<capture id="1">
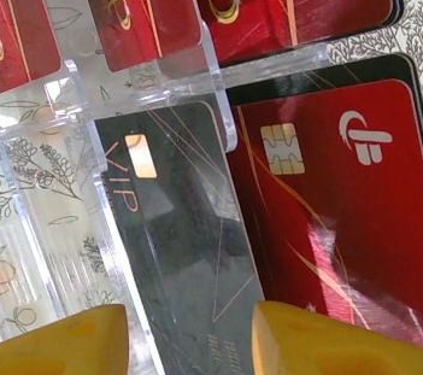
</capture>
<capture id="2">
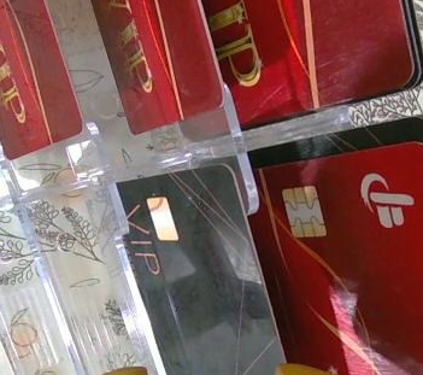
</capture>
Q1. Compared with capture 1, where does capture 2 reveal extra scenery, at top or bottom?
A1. top

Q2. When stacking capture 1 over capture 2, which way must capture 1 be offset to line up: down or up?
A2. down

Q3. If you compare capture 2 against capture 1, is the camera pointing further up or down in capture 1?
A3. down

